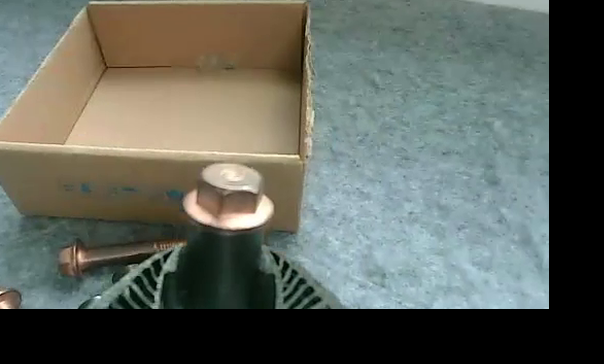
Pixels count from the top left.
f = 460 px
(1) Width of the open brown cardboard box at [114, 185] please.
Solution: about 160 millimetres
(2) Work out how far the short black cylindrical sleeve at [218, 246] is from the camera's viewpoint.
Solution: about 103 millimetres
